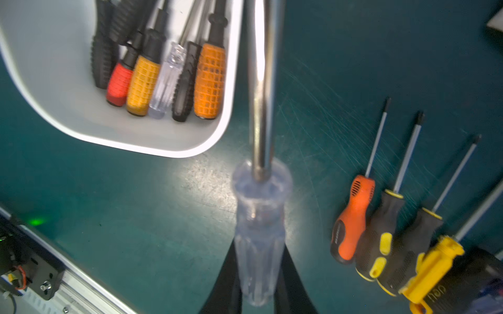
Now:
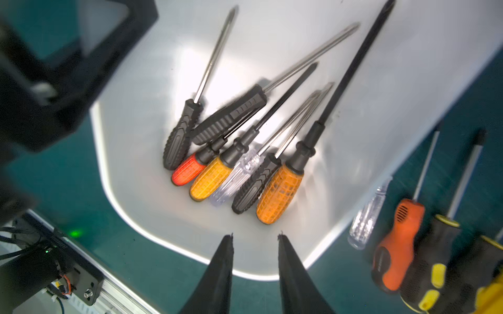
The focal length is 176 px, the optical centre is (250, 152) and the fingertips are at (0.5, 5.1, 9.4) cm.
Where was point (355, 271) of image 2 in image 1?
[318, 248]
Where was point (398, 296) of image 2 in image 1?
[353, 267]
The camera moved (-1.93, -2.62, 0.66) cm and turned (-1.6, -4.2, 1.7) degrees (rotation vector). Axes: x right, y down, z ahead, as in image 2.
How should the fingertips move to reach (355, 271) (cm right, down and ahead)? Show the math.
Match in image 1: (318, 248)
Lens distortion: small
Corrected for the turn = (318, 248) rotated by (1.6, 4.2, -1.7) degrees = (335, 242)
Disparity in y = 242 - 271 = -29 px
Pixels from centre = 242 - 152 = 90 px
Depth = (focal length * move down - pixels from centre * move ahead) / disparity = (176 * (-2.62) - 90 * 0.66) / (-29) = (-461.12 - 59.4) / (-29) = -520.52 / (-29) = 17.9 cm
Right of the camera ≈ 10.7 cm
Down from the camera ≈ 11.3 cm
From the fingertips = (right, down, depth) - fingertips = (10.7, 11.3, 17.9) - (0.5, 5.1, 9.4) = (10.2, 6.2, 8.5) cm
Between the fingers? no
